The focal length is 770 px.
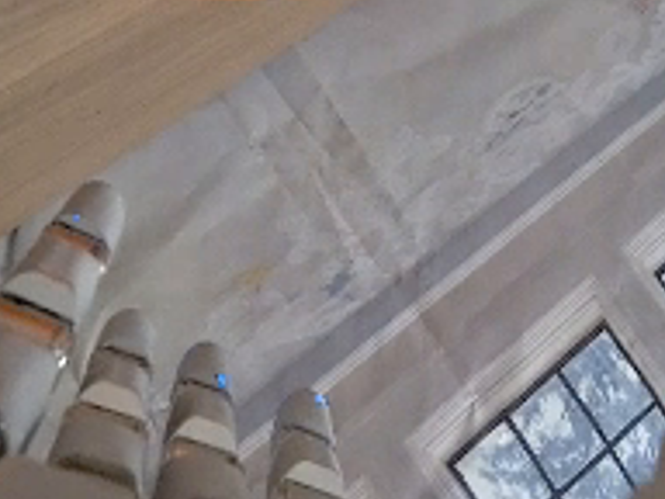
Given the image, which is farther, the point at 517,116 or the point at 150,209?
the point at 517,116

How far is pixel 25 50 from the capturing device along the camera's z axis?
0.338m

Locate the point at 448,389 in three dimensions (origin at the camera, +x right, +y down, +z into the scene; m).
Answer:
(0.082, 0.095, 0.549)

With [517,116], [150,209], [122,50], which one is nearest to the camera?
[122,50]

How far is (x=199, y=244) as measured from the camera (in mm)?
530

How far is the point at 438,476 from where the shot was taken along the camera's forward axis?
52.9 centimetres

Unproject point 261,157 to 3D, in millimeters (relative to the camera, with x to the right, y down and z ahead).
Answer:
(-53, -59, 562)

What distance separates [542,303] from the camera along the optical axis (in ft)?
1.931

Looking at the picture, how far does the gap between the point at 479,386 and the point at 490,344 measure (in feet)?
0.100

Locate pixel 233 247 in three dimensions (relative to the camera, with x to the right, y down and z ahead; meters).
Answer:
(-0.070, 0.001, 0.537)

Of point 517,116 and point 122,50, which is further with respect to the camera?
point 517,116

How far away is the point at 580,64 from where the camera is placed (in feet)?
2.182

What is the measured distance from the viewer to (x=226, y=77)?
55.1cm

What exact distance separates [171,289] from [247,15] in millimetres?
169

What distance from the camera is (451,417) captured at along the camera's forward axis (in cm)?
54.4

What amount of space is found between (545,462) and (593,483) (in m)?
0.041

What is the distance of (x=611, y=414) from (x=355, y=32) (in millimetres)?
331

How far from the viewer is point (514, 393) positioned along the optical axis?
56.2cm

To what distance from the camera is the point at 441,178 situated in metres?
0.597

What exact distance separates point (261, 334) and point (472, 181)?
0.202m

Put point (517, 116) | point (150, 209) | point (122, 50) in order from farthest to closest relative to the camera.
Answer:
point (517, 116)
point (150, 209)
point (122, 50)
